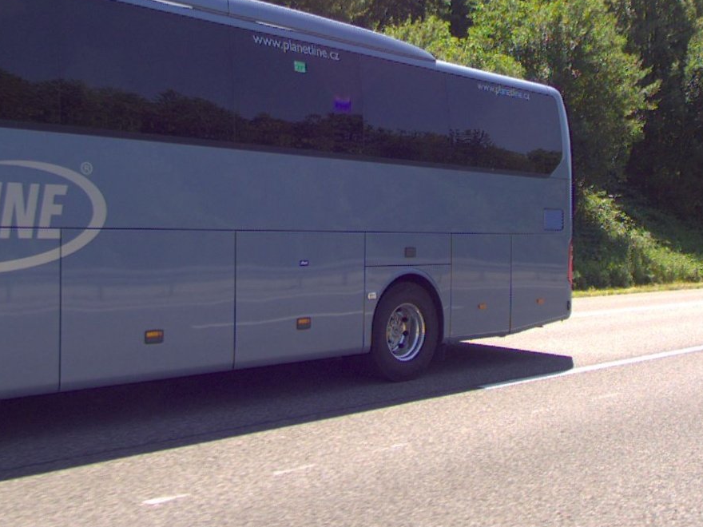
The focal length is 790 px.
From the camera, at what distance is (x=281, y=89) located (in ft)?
23.3

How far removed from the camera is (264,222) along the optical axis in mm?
7081

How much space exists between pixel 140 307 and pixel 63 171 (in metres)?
1.20

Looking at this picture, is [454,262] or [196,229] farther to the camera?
[454,262]

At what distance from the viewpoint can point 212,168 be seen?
6.70 m

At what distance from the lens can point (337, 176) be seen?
7679 mm

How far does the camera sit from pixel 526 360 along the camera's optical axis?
970 cm

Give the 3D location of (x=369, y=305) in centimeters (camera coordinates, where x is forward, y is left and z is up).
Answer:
(802, -17, -41)

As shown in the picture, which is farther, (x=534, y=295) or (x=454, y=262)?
(x=534, y=295)

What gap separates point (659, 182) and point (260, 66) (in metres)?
35.7

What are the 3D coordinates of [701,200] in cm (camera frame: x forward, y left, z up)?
(4113, -1782, 312)

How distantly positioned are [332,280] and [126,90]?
8.55 feet

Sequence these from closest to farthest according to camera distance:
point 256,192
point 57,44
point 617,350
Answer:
point 57,44 → point 256,192 → point 617,350

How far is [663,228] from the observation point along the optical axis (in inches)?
1373

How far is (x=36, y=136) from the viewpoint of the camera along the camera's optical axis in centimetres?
567

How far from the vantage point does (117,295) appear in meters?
6.12

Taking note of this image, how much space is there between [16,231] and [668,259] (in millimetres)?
28395

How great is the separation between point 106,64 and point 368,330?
354 cm

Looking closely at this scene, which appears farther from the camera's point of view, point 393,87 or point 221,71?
point 393,87

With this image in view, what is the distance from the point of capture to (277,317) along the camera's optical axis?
7223mm

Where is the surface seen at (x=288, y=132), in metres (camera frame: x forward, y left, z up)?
(7.34, 0.59, 1.18)

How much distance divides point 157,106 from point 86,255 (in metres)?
1.38

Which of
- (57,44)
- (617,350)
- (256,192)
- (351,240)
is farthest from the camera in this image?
(617,350)
